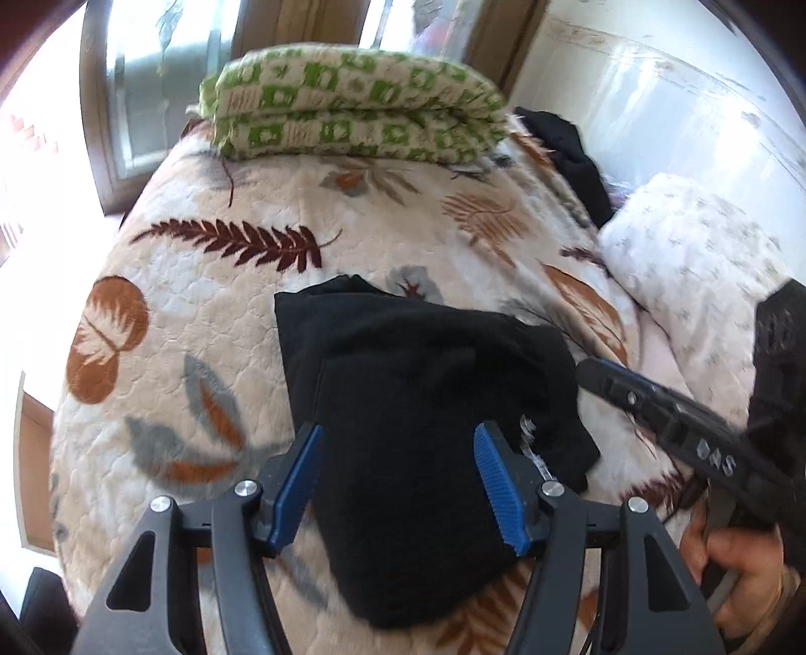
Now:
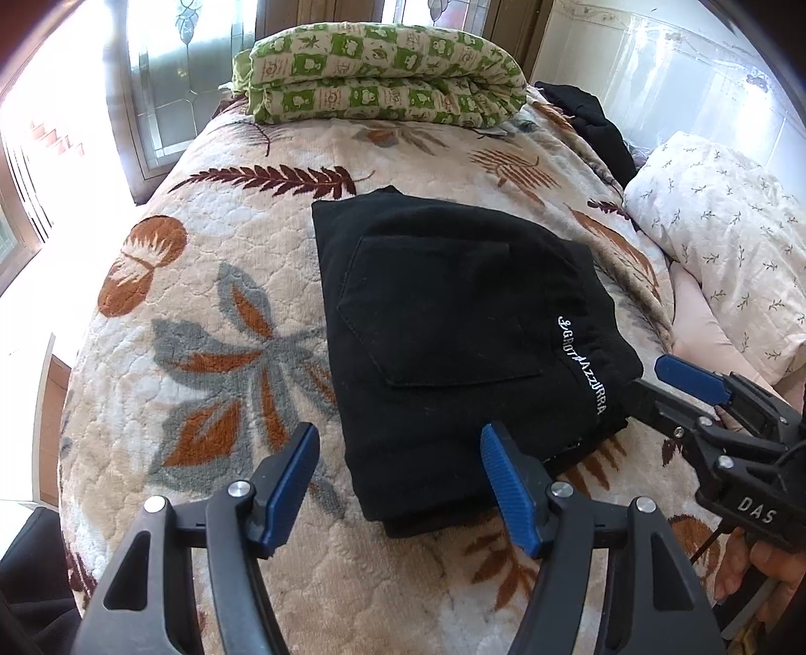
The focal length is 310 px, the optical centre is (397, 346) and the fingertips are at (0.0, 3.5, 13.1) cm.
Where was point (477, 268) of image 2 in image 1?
[442, 379]
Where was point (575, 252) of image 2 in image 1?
[542, 343]
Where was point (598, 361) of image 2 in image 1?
[556, 456]
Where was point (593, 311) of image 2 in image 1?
[555, 407]
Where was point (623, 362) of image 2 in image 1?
[580, 454]
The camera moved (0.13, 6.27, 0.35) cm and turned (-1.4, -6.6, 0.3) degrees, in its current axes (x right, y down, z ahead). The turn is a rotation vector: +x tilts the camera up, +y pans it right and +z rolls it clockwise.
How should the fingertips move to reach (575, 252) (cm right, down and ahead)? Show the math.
Same point in image 1: (542, 343)
Lens distortion: too large to triangulate
Depth ≈ 19.4 cm
Right of the camera ≈ 13.1 cm
Down from the camera ≈ -7.0 cm
From the fingertips = (right, down, depth) − fingertips = (13.1, -7.0, 19.4) − (0.0, 3.5, 13.1) = (13.1, -10.5, 6.3) cm
Would the fingertips close on that exact spot? no
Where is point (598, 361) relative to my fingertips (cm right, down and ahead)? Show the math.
Same point in image 1: (556, 456)
Lens distortion: too large to triangulate
Depth ≈ 16.1 cm
Right of the camera ≈ 12.3 cm
Down from the camera ≈ 0.9 cm
From the fingertips = (right, down, depth) − fingertips = (12.3, 0.9, 16.1) − (0.0, 3.5, 13.1) = (12.3, -2.6, 3.0) cm
Would the fingertips close on that exact spot? no
